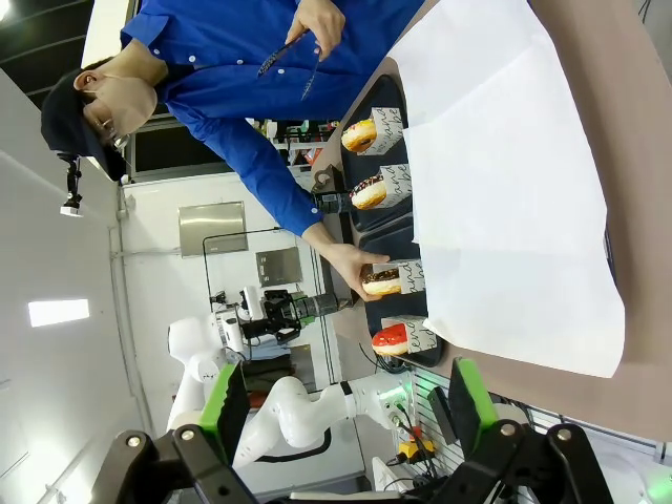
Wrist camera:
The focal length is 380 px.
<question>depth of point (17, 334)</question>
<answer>roughly 1.60 m</answer>
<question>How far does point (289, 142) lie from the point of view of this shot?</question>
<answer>roughly 2.42 m</answer>
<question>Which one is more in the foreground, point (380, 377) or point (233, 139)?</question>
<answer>point (233, 139)</answer>
